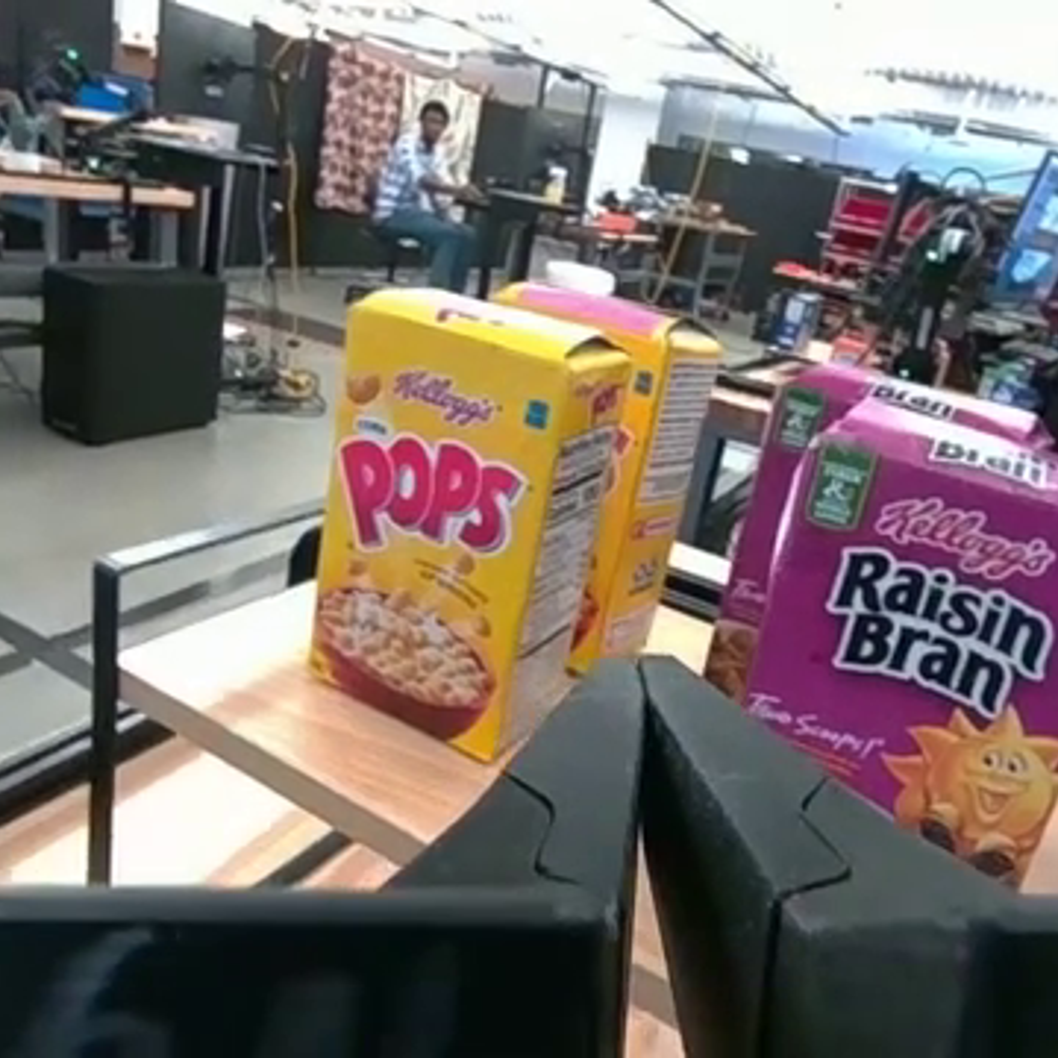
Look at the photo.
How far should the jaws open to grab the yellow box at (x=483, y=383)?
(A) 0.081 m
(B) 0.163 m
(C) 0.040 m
(A)
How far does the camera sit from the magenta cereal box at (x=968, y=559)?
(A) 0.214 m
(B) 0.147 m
(A)
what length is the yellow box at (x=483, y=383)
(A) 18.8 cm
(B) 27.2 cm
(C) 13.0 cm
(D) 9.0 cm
(C)
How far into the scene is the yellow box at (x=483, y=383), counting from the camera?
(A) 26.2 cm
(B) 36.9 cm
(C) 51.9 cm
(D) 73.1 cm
(A)
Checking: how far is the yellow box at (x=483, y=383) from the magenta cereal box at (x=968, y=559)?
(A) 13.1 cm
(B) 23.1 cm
(A)
